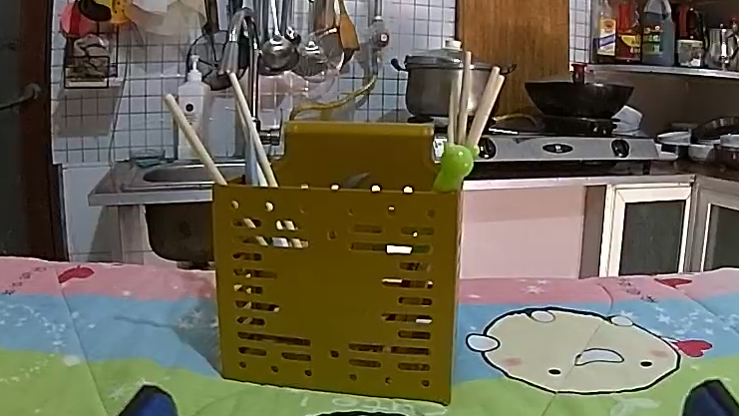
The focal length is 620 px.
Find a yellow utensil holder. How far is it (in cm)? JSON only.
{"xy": [333, 264], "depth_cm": 36.2}
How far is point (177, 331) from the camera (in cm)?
43.4
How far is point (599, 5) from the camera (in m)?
2.09
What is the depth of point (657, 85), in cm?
218.1
